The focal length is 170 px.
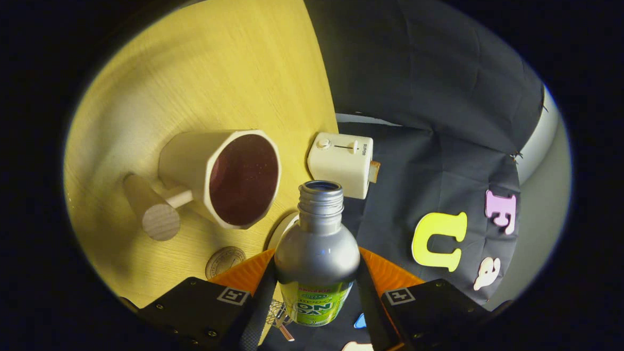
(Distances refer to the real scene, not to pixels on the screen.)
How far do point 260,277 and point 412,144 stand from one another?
3.330 ft

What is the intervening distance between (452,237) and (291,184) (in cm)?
77.0

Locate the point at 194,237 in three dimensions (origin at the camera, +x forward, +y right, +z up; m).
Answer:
(0.170, -0.150, -0.087)

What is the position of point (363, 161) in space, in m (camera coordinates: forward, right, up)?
(0.405, 0.123, 0.040)

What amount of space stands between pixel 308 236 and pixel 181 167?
0.341 ft

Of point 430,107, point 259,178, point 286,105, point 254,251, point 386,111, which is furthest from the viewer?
point 386,111

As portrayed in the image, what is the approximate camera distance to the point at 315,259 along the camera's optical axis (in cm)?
9.5

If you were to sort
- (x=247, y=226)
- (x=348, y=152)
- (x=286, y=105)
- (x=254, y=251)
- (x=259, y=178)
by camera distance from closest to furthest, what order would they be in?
(x=247, y=226)
(x=259, y=178)
(x=254, y=251)
(x=286, y=105)
(x=348, y=152)

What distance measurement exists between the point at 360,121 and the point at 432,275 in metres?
1.05

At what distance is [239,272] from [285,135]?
0.986 ft

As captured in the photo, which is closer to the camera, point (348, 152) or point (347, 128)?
point (348, 152)

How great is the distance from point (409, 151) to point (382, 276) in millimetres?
922

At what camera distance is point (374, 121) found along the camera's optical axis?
0.99 metres

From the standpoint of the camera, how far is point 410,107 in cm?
76.8

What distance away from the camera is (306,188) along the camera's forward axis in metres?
0.10

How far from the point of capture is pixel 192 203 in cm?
10.4

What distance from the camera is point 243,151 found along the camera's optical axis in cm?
15.4

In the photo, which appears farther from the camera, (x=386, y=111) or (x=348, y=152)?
(x=386, y=111)

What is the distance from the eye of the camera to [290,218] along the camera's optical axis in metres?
0.36

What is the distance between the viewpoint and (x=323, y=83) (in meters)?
0.49

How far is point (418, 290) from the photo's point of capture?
59 mm

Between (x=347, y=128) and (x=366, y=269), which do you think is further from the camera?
(x=347, y=128)

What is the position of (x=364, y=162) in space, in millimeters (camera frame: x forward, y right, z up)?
(404, 125, 37)
